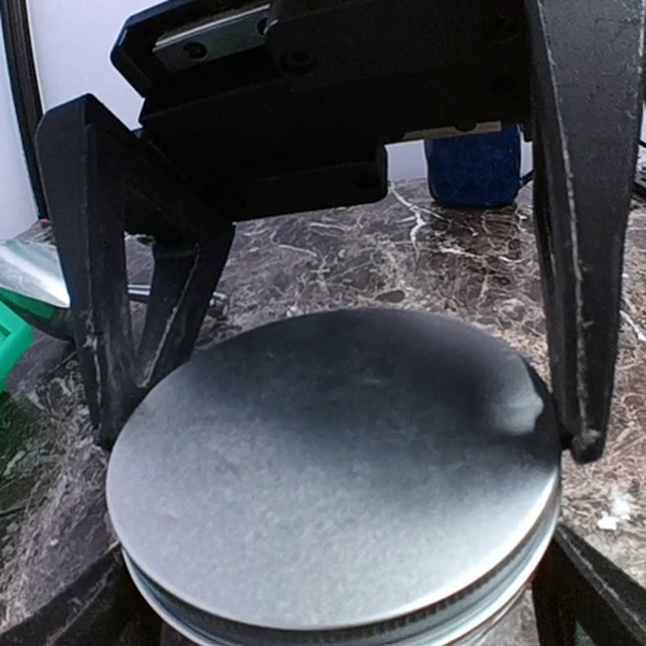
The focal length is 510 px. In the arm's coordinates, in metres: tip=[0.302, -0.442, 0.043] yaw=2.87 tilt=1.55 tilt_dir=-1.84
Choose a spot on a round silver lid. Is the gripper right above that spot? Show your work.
Round silver lid: at (341, 473)
Going straight down, the gripper lands at: (349, 562)
Gap right in the image ≈ 0.003 m
Gap up in the image ≈ -0.006 m (measured in the arm's xy plane; from this camera angle, the point appears above the landing spot)
Image right, in the arm's axes = (cos(yaw), sin(yaw)) = (cos(2.87), sin(2.87)) = (-0.963, 0.268)
Image up, in the arm's axes = (-sin(yaw), cos(yaw)) = (-0.268, -0.963)
Move = gap right × image right + gap up × image up = 0.003 × (-0.963, 0.268) + (-0.006) × (-0.268, -0.963) = (-0.001, 0.007) m
Goal = tip + move = (0.302, -0.442) + (-0.001, 0.007) = (0.301, -0.435) m
Length of the move = √((-0.001)² + 0.007²) = 0.007 m
Lined up (within 0.02 m)? 0.007 < 0.02, so yes
